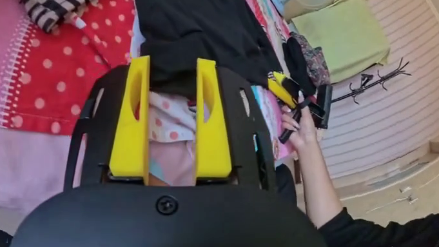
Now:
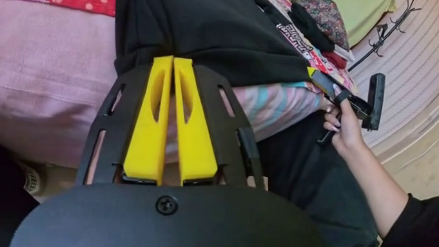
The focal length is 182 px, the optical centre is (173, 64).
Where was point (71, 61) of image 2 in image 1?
[43, 191]
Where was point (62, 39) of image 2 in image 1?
[31, 172]
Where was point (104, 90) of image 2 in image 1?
hidden
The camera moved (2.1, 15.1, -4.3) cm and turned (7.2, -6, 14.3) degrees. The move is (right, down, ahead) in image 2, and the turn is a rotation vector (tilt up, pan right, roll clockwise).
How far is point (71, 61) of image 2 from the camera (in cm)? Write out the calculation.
Same point in image 1: (43, 191)
Lens distortion: too large to triangulate
Depth ≈ 14.8 cm
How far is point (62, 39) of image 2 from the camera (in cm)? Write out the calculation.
Same point in image 1: (31, 172)
Lens distortion: too large to triangulate
Depth ≈ 14.7 cm
